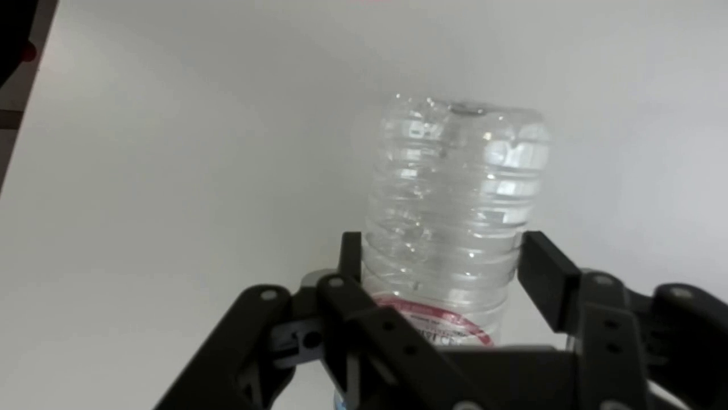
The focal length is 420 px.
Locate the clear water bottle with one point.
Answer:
(455, 182)

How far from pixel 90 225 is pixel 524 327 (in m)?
0.23

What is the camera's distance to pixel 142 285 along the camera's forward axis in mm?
218

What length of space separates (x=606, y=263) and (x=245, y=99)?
0.615 feet

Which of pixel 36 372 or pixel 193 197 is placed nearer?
pixel 193 197

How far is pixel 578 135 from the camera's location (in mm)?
188

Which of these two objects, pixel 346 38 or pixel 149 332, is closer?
pixel 346 38

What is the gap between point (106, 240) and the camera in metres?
0.21

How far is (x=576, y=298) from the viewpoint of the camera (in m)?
0.12

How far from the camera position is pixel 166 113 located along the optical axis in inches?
7.84

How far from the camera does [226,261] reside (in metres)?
0.21

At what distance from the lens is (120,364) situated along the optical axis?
228mm

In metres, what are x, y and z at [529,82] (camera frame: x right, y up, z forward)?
(0.072, 0.055, 0.185)

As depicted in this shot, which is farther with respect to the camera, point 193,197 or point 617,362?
point 193,197

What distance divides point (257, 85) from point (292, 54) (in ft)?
0.07

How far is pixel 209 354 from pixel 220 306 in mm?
133

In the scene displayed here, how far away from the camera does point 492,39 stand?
0.18 meters

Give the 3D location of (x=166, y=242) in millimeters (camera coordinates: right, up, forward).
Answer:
(-101, -18, 212)
